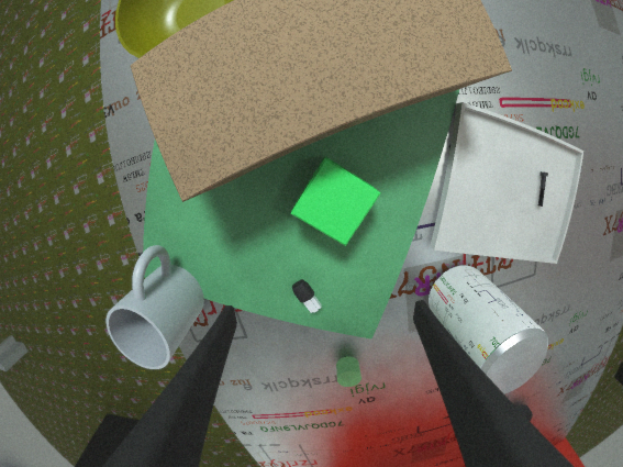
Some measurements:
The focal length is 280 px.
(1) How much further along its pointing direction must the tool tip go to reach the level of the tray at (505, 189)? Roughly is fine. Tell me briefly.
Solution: Roughly 13 cm ahead of the tips.
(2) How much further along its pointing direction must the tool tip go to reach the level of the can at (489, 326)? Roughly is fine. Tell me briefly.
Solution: Roughly 3 cm ahead of the tips.
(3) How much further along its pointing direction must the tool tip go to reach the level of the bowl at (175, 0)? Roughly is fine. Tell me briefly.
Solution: Roughly 14 cm ahead of the tips.
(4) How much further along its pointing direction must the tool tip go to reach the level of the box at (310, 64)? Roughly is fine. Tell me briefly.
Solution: Roughly 5 cm ahead of the tips.
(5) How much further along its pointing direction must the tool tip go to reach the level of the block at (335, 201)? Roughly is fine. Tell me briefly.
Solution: Roughly 9 cm ahead of the tips.
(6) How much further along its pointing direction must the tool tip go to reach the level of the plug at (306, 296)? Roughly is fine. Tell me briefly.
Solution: Roughly 12 cm ahead of the tips.
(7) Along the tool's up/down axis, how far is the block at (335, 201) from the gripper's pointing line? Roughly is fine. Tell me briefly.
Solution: Estimate: 3 cm up.
